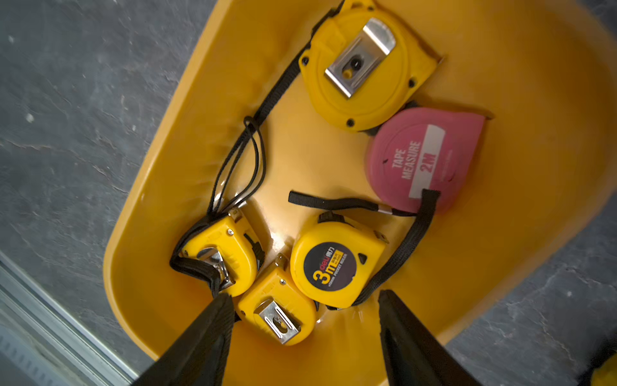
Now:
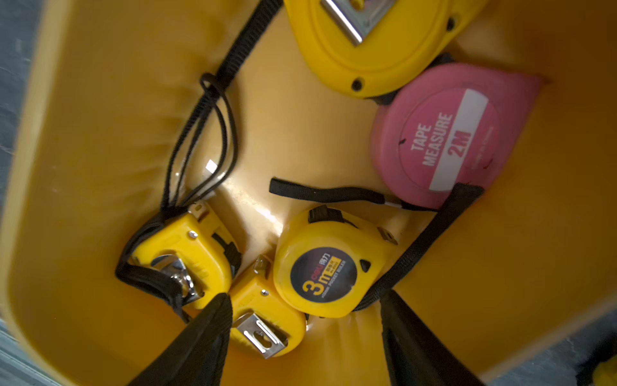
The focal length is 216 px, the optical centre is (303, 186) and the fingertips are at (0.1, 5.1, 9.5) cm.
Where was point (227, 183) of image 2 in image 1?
[256, 195]
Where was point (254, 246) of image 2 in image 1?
[275, 246]
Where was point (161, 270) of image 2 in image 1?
[205, 260]
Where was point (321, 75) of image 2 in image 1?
[325, 117]
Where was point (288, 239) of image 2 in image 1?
[301, 236]
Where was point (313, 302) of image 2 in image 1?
[322, 290]
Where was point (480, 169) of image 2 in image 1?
[446, 181]
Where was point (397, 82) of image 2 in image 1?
[377, 121]
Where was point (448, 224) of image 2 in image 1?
[427, 225]
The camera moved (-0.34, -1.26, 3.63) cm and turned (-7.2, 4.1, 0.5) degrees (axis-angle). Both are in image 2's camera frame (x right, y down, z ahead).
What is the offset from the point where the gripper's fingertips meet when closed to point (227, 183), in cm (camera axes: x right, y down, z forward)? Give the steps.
Same point in image 1: (256, 195)
Lens distortion: small
Without the rotation = (256, 195) rotated by (7.2, -4.1, -0.5) degrees = (239, 168)
Disparity in y = 168 - 183 = -15 px
Pixels from centre = 168 - 186 = -18 px
Depth = (focal length · move down - pixels from centre · move ahead) / disparity = (216 · (-1.26) - (-18) · 3.63) / (-15) = (-272.16 - (-65.34)) / (-15) = -206.82 / (-15) = 13.8 cm
Right of the camera = (x - centre x) · depth / focal length = (227 - 303) · 13.8 / 216 = -4.9 cm
Down from the camera = (y - centre y) · depth / focal length = (183 - 186) · 13.8 / 216 = -0.2 cm
Offset = (right, down, depth) - fingertips = (-4.9, -0.2, 13.8) - (0.1, 5.1, 9.5) = (-5.0, -5.3, 4.3) cm
Between the fingers? no
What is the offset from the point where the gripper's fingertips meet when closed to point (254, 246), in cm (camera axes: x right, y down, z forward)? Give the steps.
Same point in image 1: (275, 246)
Lens distortion: small
Without the rotation = (275, 246) rotated by (7.2, -4.1, -0.5) degrees = (260, 218)
Disparity in y = 218 - 246 = -28 px
Pixels from centre = 218 - 186 = 32 px
Depth = (focal length · move down - pixels from centre · move ahead) / disparity = (216 · (-1.26) - 32 · 3.63) / (-28) = (-272.16 - 116.16) / (-28) = -388.32 / (-28) = 13.9 cm
Right of the camera ≈ -3.2 cm
Down from the camera ≈ 3.6 cm
Offset = (right, down, depth) - fingertips = (-3.2, 3.6, 13.9) - (0.1, 5.1, 9.5) = (-3.3, -1.5, 4.4) cm
Between the fingers? no
